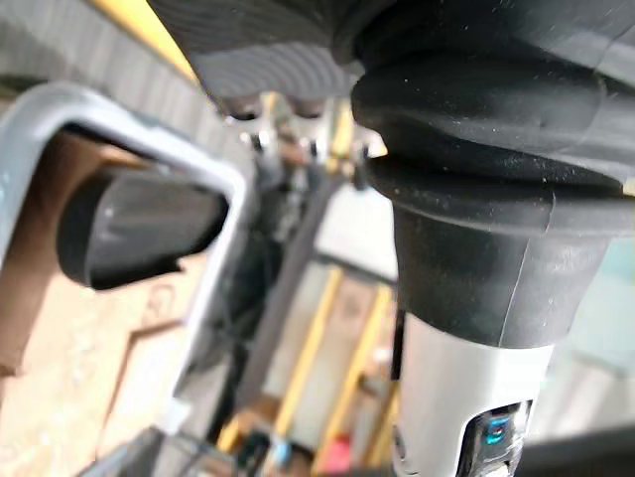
depth of the point at [420, 35]
Reply in plain English.

In this image, the depth of the point at [420, 35] is roughly 5.7 cm.

camera to the point at [100, 110] distance pls
Reply in plain English.

The estimated depth of the point at [100, 110] from the camera is 28.9 cm.

Range to the point at [72, 389]? Reply in plain English.

Measured from the camera, the point at [72, 389] is 37.0 cm away.

For the point at [424, 433] and the point at [489, 338], which is farther from the camera? Reply in plain English.

In terms of distance to the camera, between the point at [424, 433] and the point at [489, 338] the larger belongs to the point at [424, 433].

If I'm looking through this camera, how far away is the point at [134, 197]? Reply in plain English.

The point at [134, 197] is at a depth of 31.8 cm.

Let me know the depth of the point at [400, 141]. Reply in plain English.

The point at [400, 141] is at a depth of 6.7 cm.

Give me the direct distance from the point at [100, 110] to the point at [424, 433]. Reply in plain English.

The distance from the point at [100, 110] to the point at [424, 433] is 36.8 cm.

Based on this photo, what's the distance between the point at [489, 338] and the point at [134, 197]? Reply in plain English.

From the point at [489, 338] to the point at [134, 197] it is 35.3 cm.

